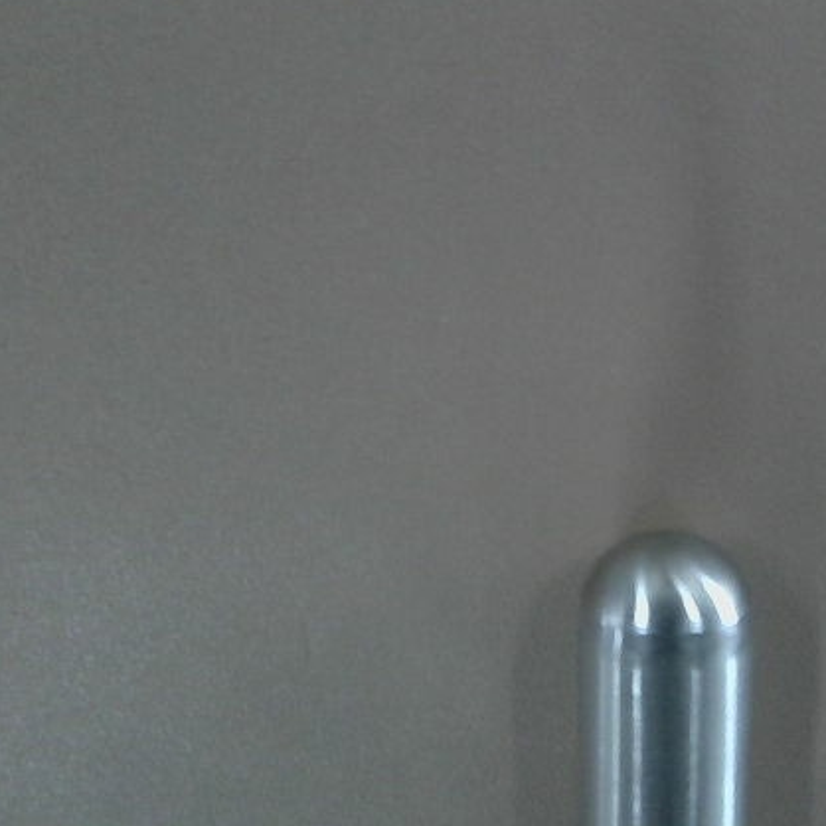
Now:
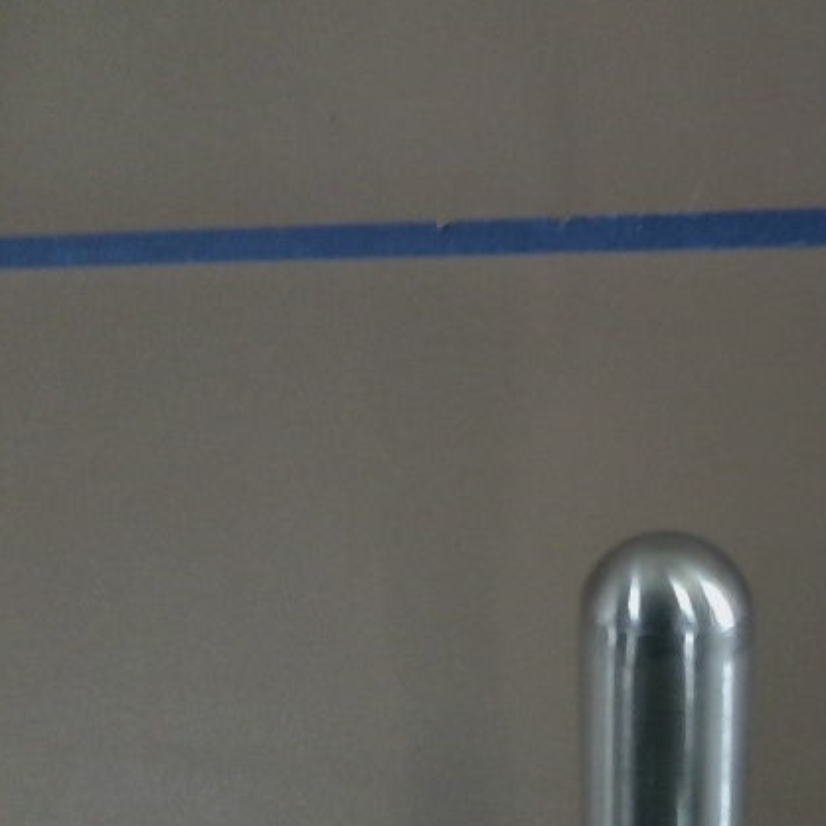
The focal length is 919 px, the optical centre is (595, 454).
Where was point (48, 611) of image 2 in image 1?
out of view
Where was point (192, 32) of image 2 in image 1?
out of view
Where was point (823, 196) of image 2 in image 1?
out of view
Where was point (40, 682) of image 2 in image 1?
out of view
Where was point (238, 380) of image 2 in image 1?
[234, 135]
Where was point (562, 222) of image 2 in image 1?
out of view
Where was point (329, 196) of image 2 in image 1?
out of view
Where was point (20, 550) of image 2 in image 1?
out of view
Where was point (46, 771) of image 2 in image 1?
out of view
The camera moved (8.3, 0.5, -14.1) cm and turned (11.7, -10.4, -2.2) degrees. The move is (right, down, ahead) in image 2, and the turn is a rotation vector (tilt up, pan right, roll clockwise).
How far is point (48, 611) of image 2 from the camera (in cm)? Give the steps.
Same point in image 1: out of view, so can't triangulate
Depth by eye ≈ 29.2 cm
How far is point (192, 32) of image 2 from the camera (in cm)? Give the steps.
Same point in image 1: out of view, so can't triangulate
Depth by eye ≈ 26.4 cm
